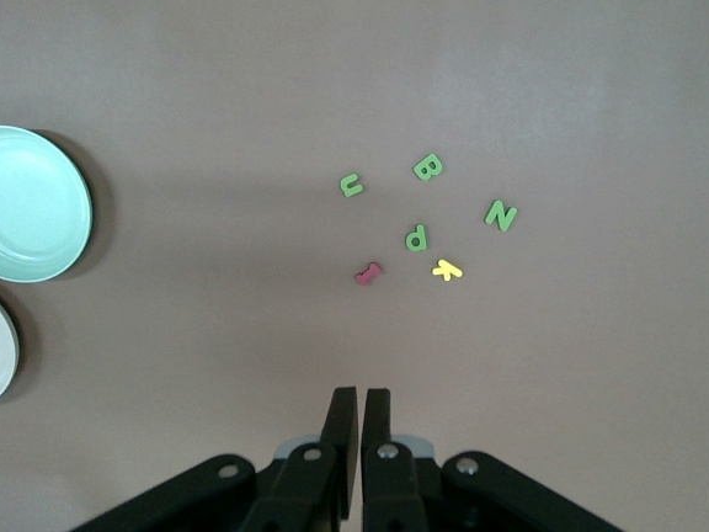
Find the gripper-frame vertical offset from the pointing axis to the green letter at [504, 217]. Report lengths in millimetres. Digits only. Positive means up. 38
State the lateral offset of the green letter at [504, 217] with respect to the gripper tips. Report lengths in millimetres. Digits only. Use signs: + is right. 145
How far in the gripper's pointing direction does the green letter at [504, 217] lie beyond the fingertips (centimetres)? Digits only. 40.4
